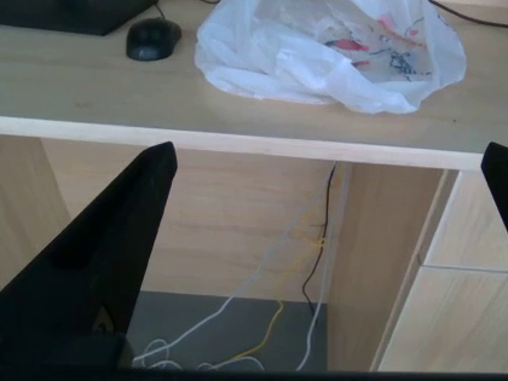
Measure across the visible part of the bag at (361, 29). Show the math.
True size: about 30.0 cm
Endpoints: (198, 29), (452, 29)
Apparent size = 452 - 198 = 254 px
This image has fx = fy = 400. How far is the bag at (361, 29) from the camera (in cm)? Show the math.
Depth = focal length * true size / apparent size = 400 * 30.0 / 254 = 47.2 cm
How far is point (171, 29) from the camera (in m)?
0.468
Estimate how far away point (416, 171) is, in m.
0.449
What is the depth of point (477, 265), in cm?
43.6
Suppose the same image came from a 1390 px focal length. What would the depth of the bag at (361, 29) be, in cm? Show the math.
Depth = focal length * true size / apparent size = 1390 * 30.0 / 254 = 164.2 cm
